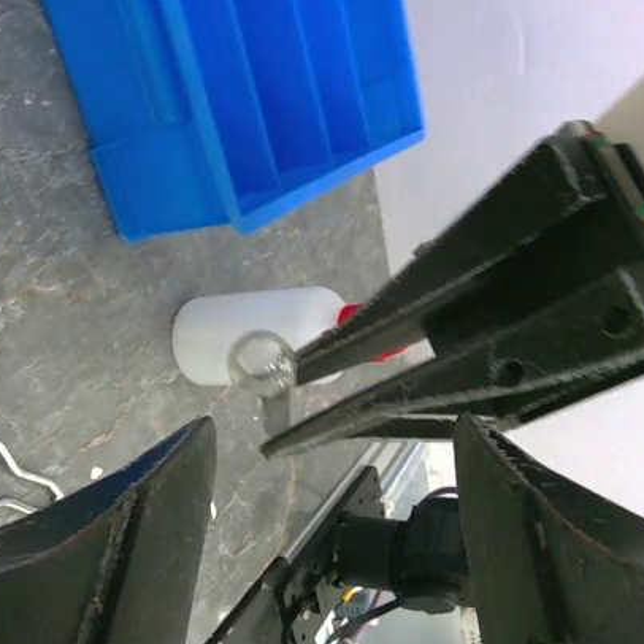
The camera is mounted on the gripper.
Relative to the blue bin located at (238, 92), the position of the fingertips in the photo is lower.
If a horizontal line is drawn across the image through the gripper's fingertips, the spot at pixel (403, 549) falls below it.
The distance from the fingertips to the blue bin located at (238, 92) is 11.6 inches.
